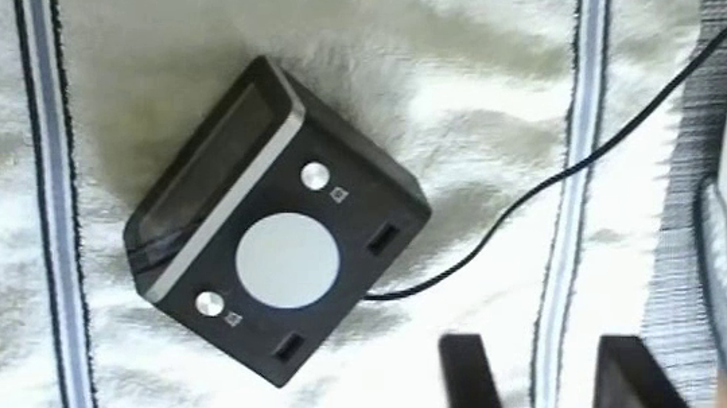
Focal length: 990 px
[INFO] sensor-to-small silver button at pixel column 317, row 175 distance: 14.7 in.
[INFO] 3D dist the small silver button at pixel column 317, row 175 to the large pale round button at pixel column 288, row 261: 1.5 in.
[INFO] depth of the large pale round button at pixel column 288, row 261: 15.2 in.
